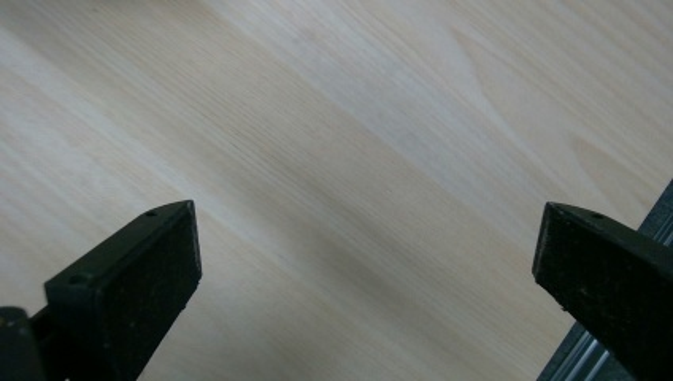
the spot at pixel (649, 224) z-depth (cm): 18.5
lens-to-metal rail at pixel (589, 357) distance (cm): 17.9
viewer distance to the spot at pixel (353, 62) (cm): 17.4
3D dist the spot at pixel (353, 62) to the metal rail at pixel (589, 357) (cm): 19.6
